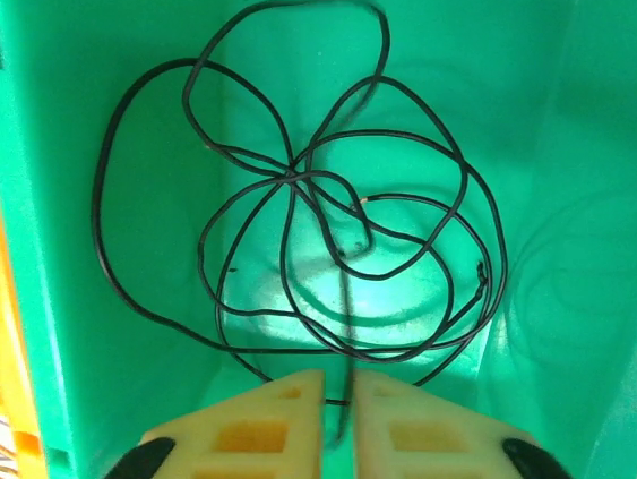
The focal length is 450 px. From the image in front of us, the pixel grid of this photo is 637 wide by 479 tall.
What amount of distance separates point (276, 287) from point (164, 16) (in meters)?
0.094

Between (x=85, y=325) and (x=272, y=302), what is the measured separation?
0.077 m

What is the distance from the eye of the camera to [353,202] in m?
0.144

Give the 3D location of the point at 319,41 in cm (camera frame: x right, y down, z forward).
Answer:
(0.0, -5.8, 12.9)

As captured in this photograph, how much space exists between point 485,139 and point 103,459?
133mm

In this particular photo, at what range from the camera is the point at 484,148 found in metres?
0.128

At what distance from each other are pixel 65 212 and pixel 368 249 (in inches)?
3.61

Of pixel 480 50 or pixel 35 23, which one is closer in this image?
pixel 35 23

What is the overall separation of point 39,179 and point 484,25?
112 millimetres

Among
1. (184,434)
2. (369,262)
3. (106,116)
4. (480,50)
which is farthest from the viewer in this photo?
(369,262)

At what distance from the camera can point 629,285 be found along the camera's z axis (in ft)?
0.220

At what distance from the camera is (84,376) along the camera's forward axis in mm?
100

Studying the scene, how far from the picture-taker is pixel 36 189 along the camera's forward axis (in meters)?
0.080

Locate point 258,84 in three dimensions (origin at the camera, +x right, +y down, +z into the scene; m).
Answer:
(-0.019, -0.049, 0.139)

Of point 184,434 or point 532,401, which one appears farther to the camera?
point 532,401

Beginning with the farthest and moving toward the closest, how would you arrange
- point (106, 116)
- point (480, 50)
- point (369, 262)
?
point (369, 262)
point (480, 50)
point (106, 116)

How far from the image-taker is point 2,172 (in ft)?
0.264

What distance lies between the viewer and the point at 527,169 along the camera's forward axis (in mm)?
125

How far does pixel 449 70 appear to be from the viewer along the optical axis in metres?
0.123

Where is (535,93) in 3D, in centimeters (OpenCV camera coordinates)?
(6.0, -4.0, 11.9)

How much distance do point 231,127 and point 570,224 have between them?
4.07 inches

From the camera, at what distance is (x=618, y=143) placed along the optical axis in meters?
0.077

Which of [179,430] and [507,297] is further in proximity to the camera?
[507,297]
